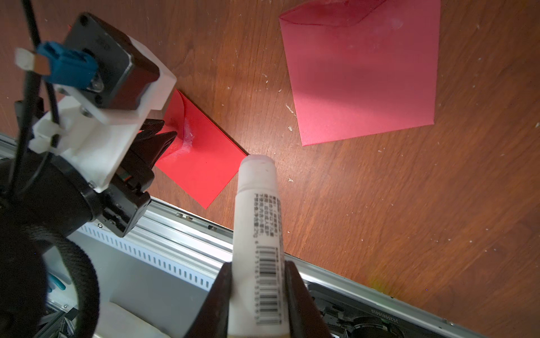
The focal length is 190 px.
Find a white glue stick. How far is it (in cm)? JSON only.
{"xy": [257, 303], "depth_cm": 6.9}
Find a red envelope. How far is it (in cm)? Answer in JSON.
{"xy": [362, 47], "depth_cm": 14.9}
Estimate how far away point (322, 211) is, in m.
0.215
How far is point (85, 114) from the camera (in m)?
0.107
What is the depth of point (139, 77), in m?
0.104
